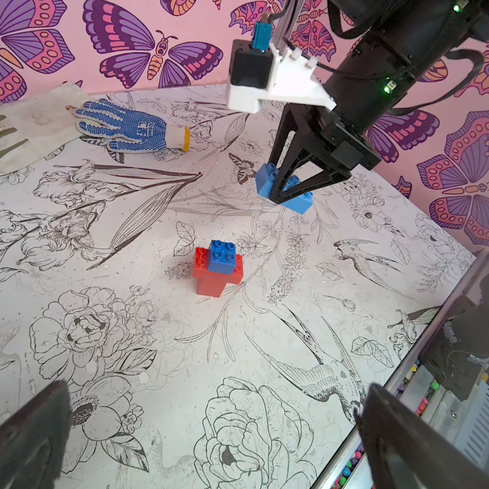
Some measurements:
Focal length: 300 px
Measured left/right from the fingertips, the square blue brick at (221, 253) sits 3 millimetres to the right.
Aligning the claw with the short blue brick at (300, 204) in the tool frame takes 93 millimetres to the right and 39 millimetres down.
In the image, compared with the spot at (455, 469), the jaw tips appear higher.
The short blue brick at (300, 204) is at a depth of 337 millimetres.
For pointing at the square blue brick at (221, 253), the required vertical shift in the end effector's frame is down.
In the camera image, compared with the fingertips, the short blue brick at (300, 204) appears higher.
